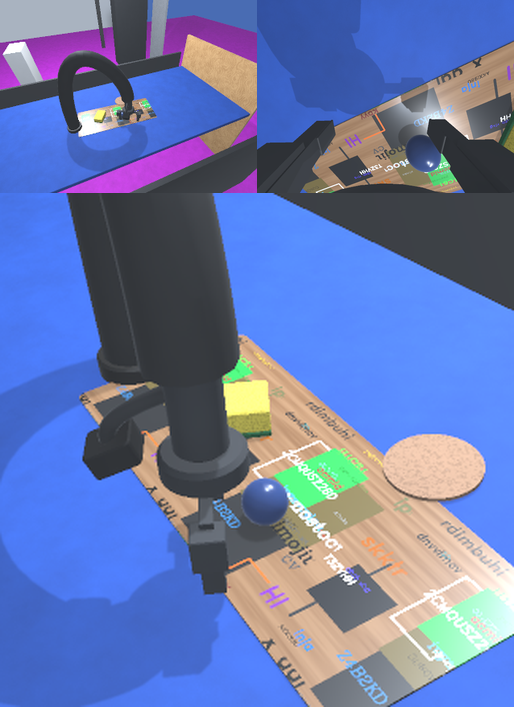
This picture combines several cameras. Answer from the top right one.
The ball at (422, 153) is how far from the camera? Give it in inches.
Approximately 4.4in
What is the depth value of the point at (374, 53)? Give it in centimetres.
Approximately 11.9cm
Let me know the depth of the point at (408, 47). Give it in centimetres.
Approximately 11.9cm
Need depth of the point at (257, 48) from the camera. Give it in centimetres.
Approximately 11.3cm
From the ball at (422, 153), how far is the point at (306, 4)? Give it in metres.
Approximately 0.196m
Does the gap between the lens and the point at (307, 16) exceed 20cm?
No
